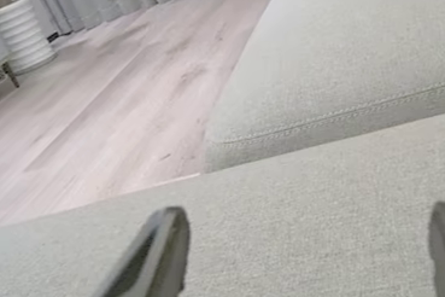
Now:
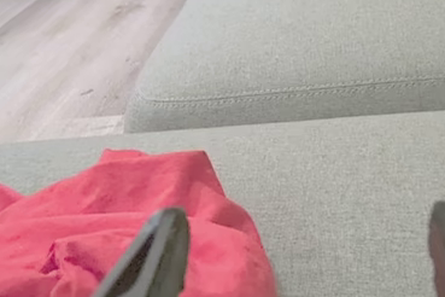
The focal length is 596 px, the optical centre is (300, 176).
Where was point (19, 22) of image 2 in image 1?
[97, 105]
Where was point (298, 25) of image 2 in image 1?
[351, 48]
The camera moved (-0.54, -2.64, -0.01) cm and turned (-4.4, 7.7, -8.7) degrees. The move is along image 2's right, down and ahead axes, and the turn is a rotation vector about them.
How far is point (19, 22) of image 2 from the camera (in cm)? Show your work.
Same point in image 1: (97, 105)
Lens distortion: small
Without the rotation = (97, 105) rotated by (4.4, -7.7, 8.7) degrees = (17, 14)
Parallax in y = 14 - 22 = -8 px, too small to triangulate
Depth by eye ~ 214.5 cm
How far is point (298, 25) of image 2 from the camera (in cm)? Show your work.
Same point in image 1: (351, 48)
Lens distortion: small
Without the rotation = (351, 48) rotated by (4.4, -7.7, 8.7) degrees = (294, 3)
Parallax in y = 3 - 25 = -22 px
Pixels from centre = 3 - 176 = -173 px
Depth = (focal length * move down - pixels from centre * move ahead) / parallax = (596 * (-2.64) - (-173) * (-0.01)) / (-22) = (-1573.44 - 1.73) / (-22) = -1575.17 / (-22) = 71.6 cm
